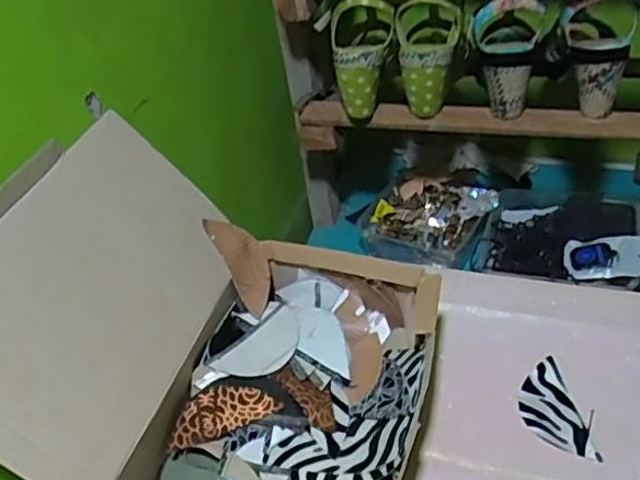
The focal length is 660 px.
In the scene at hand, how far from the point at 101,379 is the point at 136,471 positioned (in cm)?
7.9

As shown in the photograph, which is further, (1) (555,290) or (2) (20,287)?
(1) (555,290)

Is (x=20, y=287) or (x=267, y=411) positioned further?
(x=267, y=411)

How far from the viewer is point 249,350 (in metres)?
0.627

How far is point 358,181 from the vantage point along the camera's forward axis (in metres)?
1.255

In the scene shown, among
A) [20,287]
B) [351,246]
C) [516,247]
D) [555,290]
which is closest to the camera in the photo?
[20,287]

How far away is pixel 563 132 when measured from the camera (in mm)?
786

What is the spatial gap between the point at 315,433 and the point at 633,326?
334 mm

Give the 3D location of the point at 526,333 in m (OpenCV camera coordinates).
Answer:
(0.212, 0.096, 0.677)

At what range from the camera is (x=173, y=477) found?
1.924 ft

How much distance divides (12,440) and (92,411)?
0.227ft

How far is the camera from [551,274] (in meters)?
0.835

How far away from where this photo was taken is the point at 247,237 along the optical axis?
2.192 ft

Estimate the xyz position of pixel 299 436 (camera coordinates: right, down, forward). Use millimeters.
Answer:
(-18, 173, 576)

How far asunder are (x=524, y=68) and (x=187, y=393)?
48.8 centimetres

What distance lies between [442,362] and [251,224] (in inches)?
17.68

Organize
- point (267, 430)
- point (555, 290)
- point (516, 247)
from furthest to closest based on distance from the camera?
point (516, 247) → point (555, 290) → point (267, 430)

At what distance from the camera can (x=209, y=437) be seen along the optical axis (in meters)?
0.578

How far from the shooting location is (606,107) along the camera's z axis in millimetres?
751

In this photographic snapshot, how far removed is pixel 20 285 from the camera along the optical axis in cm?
51.7

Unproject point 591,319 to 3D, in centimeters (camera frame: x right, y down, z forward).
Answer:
(27.6, 8.1, 67.3)

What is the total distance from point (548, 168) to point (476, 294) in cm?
47.3

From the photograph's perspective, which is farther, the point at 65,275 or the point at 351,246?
the point at 351,246
